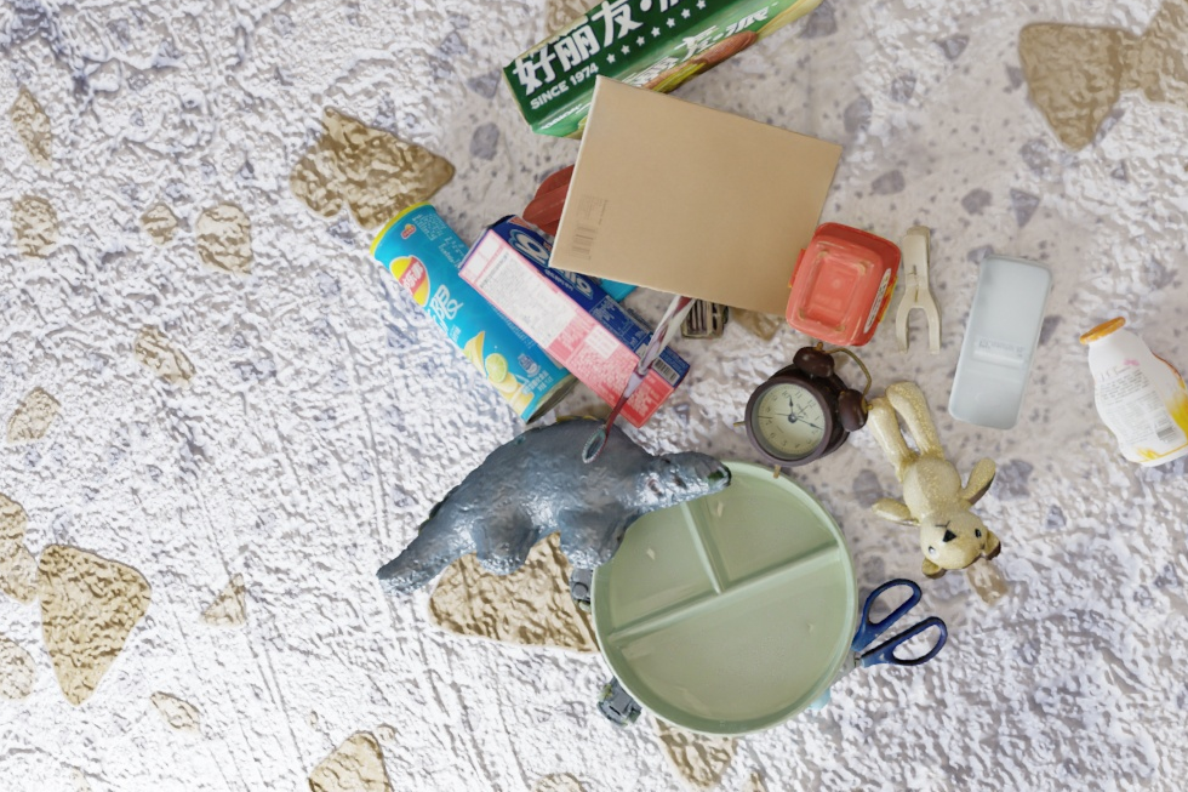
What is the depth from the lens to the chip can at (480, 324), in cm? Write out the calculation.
Edges: (392, 219), (557, 401)
True size across the view ~ 21.9 cm
Size in pixels = sqrt((557 - 392)**2 + (401 - 219)**2) = 246 px
Focal length ~ 1110 px
Depth = focal length * true size / size in pixels = 1110 * 21.9 / 246 = 98.8 cm
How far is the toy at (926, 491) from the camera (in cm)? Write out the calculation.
Edges: (915, 383), (928, 576)
True size across the view ~ 15.5 cm
Size in pixels = sqrt((928 - 915)**2 + (576 - 383)**2) = 193 px
Depth = focal length * true size / size in pixels = 1110 * 15.5 / 193 = 89.1 cm
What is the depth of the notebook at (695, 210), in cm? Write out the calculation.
Edges: (573, 166), (812, 236)
True size across the view ~ 19.7 cm
Size in pixels = sqrt((812 - 573)**2 + (236 - 166)**2) = 249 px
Depth = focal length * true size / size in pixels = 1110 * 19.7 / 249 = 87.8 cm
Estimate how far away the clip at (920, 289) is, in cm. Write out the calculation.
Edges: (929, 229), (929, 350)
True size across the view ~ 9.6 cm
Size in pixels = 350 - 229 = 121 px
Depth = focal length * true size / size in pixels = 1110 * 9.6 / 121 = 88.1 cm
